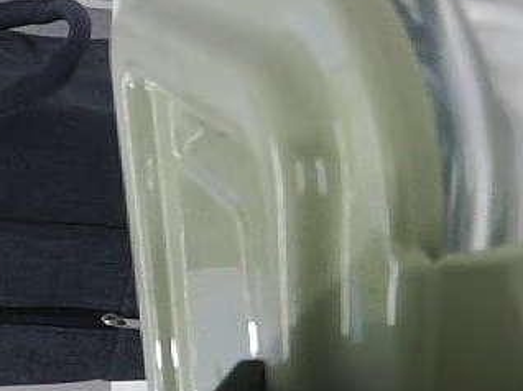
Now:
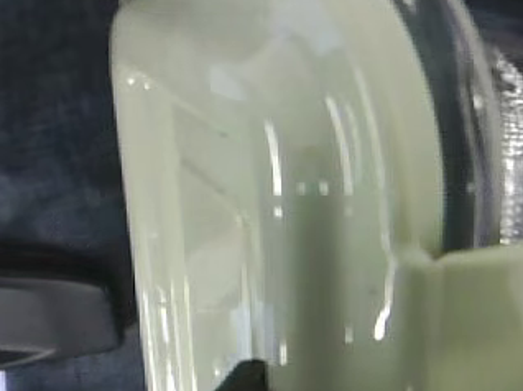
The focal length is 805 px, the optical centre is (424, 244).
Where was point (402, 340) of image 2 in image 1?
moved
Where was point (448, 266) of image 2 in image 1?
moved
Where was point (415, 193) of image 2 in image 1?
moved
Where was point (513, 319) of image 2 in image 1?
moved
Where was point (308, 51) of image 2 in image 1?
moved
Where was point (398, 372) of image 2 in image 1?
moved
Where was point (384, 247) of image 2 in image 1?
moved
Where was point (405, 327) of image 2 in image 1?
moved
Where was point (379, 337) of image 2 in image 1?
moved
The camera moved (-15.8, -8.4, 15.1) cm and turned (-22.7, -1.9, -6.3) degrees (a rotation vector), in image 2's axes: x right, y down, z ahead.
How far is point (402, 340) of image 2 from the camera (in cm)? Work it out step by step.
Match in image 1: it moved, so can't triangulate
Estimated depth ≈ 8.7 cm
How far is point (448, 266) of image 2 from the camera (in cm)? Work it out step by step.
Match in image 1: it moved, so can't triangulate
Estimated depth ≈ 8.5 cm
